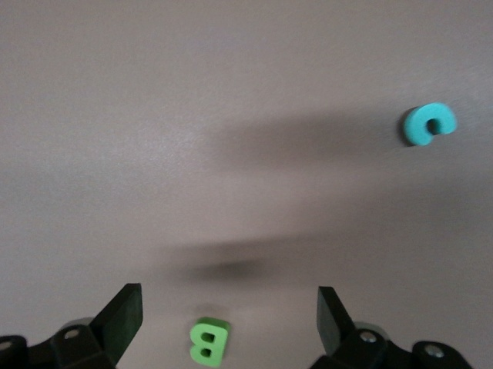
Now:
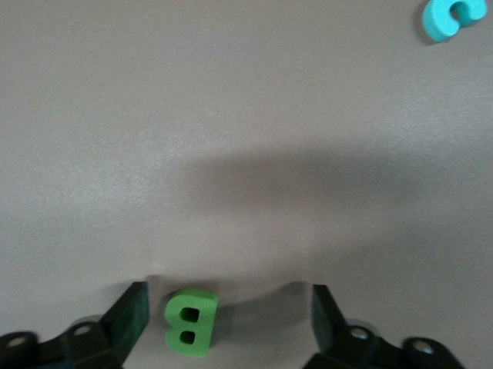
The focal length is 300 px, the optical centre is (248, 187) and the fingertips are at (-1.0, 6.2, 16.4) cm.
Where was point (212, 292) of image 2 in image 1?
[225, 321]
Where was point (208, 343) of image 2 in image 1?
[221, 357]
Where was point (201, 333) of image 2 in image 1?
[216, 350]
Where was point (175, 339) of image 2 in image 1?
[197, 353]
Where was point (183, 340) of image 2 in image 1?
[203, 354]
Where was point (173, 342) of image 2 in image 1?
[196, 355]
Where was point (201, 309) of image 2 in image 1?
[216, 334]
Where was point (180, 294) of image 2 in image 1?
[201, 323]
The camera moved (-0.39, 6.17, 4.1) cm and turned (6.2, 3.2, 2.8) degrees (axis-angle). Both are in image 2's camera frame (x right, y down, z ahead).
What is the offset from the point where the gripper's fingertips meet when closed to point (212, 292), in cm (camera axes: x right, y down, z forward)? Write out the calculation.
Same point in image 1: (225, 321)
Lens distortion: small
With the camera's turn undone = (225, 321) rotated by (-6.2, -3.2, -2.8) degrees = (214, 364)
Parallax in y = 364 - 292 = 72 px
Pixels from centre = 364 - 187 = 177 px
Depth = (focal length × move down - pixels from centre × move ahead) / parallax = (300 × 6.17 - 177 × 4.1) / 72 = (1851 - 725.7) / 72 = 1125.3 / 72 = 15.6 cm
Right of the camera = (x - centre x) × depth / focal length = (212 - 248) × 15.6 / 300 = -1.9 cm
Down from the camera = (y - centre y) × depth / focal length = (292 - 187) × 15.6 / 300 = 5.5 cm
From the fingertips = (right, down, depth) - fingertips = (-1.9, 5.5, 15.6) - (-1.0, 6.2, 16.4) = (-0.9, -0.7, -0.8) cm
Would the fingertips close on that exact spot? yes
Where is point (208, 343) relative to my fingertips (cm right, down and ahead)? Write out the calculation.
Same point in image 1: (221, 357)
Lens distortion: small
With the camera's turn undone = (221, 357) rotated by (-6.2, -3.2, -2.8) degrees = (211, 406)
Parallax in y = 406 - 343 = 63 px
Pixels from centre = 406 - 187 = 219 px
Depth = (focal length × move down - pixels from centre × move ahead) / parallax = (300 × 6.17 - 219 × 4.1) / 63 = (1851 - 897.9) / 63 = 953.1 / 63 = 15.1 cm
Right of the camera = (x - centre x) × depth / focal length = (208 - 248) × 15.1 / 300 = -2.0 cm
Down from the camera = (y - centre y) × depth / focal length = (343 - 187) × 15.1 / 300 = 7.9 cm
From the fingertips = (right, down, depth) - fingertips = (-2.0, 7.9, 15.1) - (-1.0, 6.2, 16.4) = (-1.0, 1.7, -1.3) cm
Would the fingertips close on that exact spot? maybe
